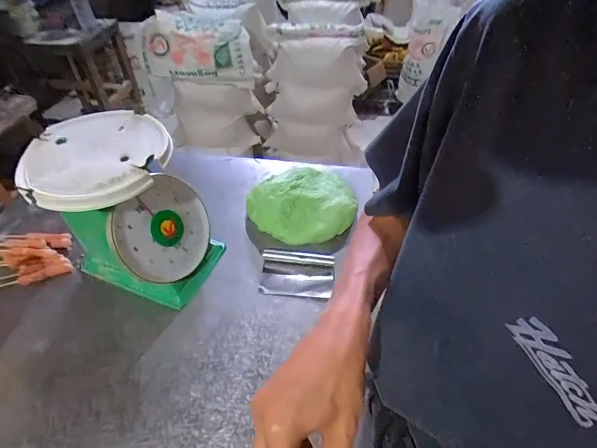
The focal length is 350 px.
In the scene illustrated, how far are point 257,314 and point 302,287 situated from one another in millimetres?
103

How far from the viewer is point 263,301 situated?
2.223 feet

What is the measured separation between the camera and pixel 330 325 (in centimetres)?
27.9

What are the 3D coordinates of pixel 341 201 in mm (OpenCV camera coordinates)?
(97, -52, 795)

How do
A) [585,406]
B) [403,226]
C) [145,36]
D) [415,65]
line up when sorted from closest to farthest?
[585,406] → [403,226] → [145,36] → [415,65]

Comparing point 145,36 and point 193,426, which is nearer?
point 193,426

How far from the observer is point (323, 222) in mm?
773

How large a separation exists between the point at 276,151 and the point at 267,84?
0.340 meters

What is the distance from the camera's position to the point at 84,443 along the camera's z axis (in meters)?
0.508

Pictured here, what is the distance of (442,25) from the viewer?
2143 mm

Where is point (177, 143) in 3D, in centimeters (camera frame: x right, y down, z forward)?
(-60.8, -40.4, 175.7)

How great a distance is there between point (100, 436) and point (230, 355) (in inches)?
8.45

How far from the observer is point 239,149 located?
5.779 ft

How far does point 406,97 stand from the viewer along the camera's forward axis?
267.9 centimetres

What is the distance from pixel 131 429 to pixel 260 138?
1.494 m

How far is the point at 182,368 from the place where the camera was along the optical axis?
58.5 centimetres

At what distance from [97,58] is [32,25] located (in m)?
0.287

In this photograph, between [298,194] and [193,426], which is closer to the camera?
[193,426]

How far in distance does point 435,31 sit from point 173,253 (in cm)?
222.9

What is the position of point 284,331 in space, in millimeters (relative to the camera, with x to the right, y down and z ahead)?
(-24, 195, 633)

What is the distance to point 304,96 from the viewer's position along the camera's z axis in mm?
1519

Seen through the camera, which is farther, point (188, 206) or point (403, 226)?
point (188, 206)

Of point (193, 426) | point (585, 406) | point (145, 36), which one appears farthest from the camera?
point (145, 36)
